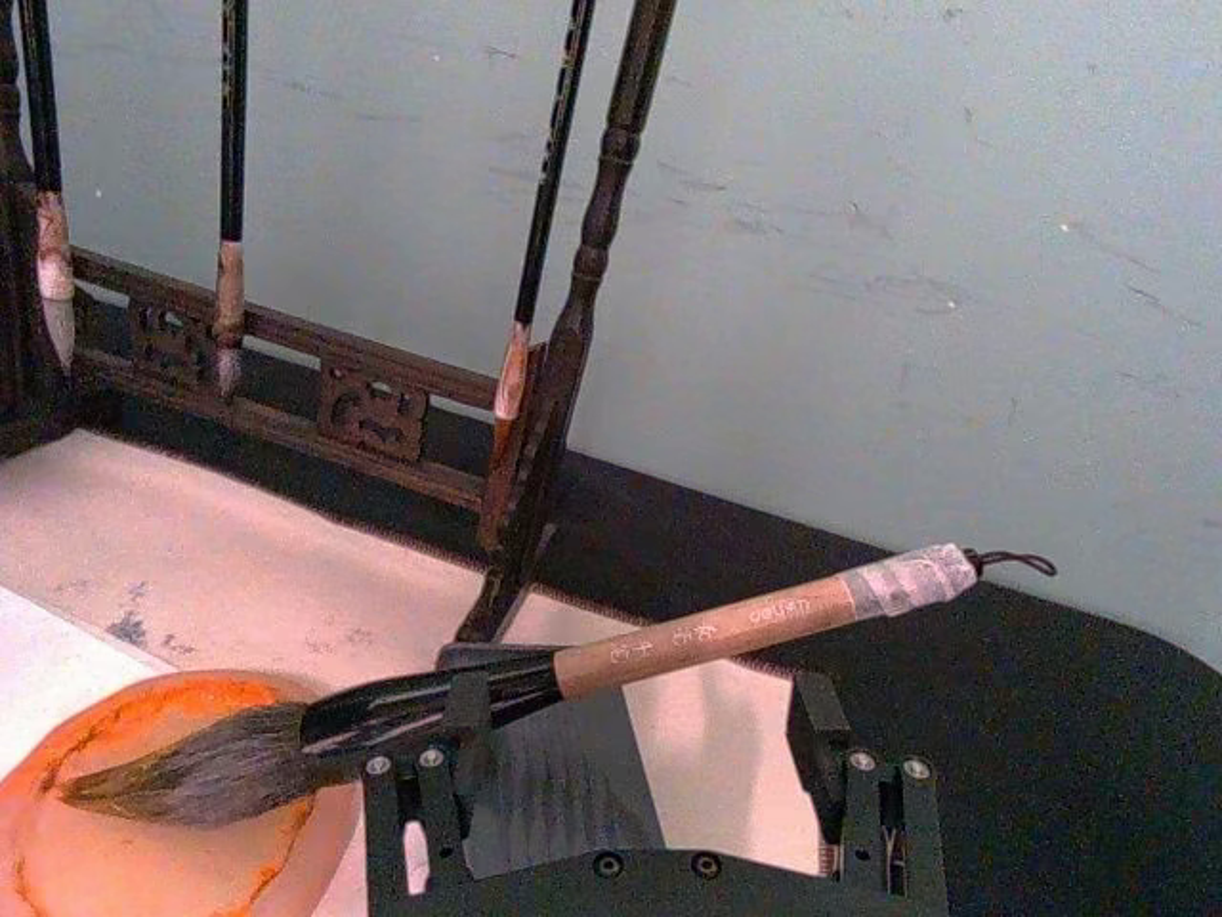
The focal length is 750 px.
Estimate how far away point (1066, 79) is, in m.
0.35
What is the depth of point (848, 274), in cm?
41.5
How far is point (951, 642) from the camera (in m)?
0.40
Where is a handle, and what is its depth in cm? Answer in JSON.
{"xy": [909, 581], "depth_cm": 19.4}
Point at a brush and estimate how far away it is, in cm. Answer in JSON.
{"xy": [270, 755], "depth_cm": 20.2}
